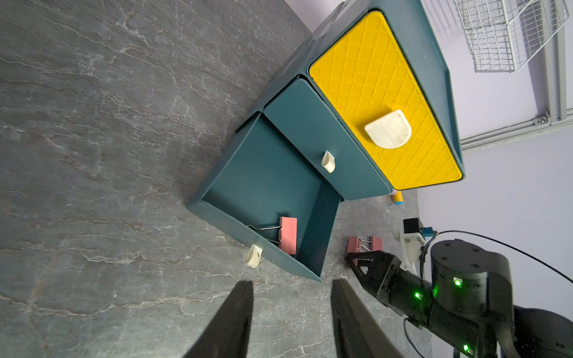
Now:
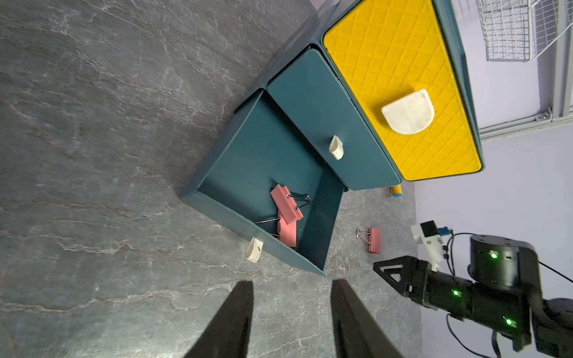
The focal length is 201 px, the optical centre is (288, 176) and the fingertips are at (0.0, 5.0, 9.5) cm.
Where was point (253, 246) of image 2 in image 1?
[252, 252]
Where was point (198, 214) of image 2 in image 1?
[203, 226]
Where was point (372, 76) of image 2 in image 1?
[354, 99]
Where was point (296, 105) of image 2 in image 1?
[290, 125]
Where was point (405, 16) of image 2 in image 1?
[375, 51]
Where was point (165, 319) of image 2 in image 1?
[174, 324]
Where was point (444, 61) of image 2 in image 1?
[414, 85]
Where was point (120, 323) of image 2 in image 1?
[135, 327]
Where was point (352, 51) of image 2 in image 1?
[334, 79]
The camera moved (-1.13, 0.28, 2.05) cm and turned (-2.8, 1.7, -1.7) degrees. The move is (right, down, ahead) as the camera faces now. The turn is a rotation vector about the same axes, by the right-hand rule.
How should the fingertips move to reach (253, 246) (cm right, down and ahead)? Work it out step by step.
Match in image 1: (252, 252)
Lens distortion: small
Without the rotation = (252, 252) rotated by (2.8, -1.7, 1.7) degrees = (244, 240)
Parallax in x = 244 − 253 = -9 px, too small to triangulate
Depth by eye ≈ 22.0 cm
Right of the camera ≈ -3.9 cm
Down from the camera ≈ 7.1 cm
Offset = (right, down, depth) − fingertips = (-3.9, 7.1, 22.0) − (0.0, 5.0, 9.5) = (-3.9, 2.1, 12.5) cm
Would the fingertips close on that exact spot? no
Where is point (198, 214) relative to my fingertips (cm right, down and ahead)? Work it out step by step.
Match in image 1: (203, 226)
Lens distortion: small
Without the rotation = (203, 226) rotated by (2.8, -1.7, 1.7) degrees = (196, 214)
Parallax in x = 196 − 198 = -2 px, too small to triangulate
Depth by eye ≈ 22.2 cm
Right of the camera ≈ -10.0 cm
Down from the camera ≈ 3.9 cm
Offset = (right, down, depth) − fingertips = (-10.0, 3.9, 22.2) − (0.0, 5.0, 9.5) = (-10.0, -1.1, 12.7) cm
Would the fingertips close on that exact spot? no
